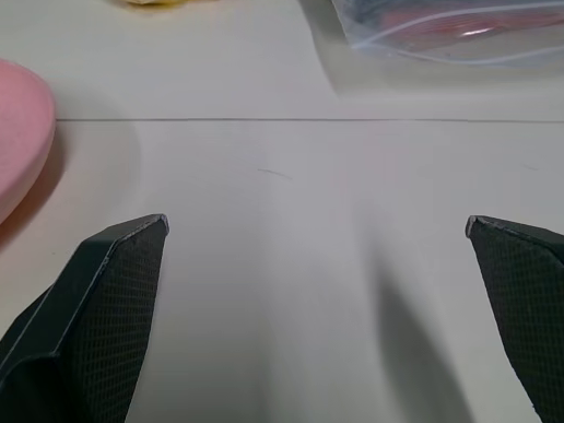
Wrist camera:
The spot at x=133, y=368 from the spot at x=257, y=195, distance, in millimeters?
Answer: 109 mm
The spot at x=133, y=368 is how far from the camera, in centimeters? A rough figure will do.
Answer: 8 cm
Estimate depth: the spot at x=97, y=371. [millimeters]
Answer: 63 mm
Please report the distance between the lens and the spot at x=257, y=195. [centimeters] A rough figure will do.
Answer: 18 cm
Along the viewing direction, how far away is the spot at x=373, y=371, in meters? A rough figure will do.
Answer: 0.12 m
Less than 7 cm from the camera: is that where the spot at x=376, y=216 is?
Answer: No
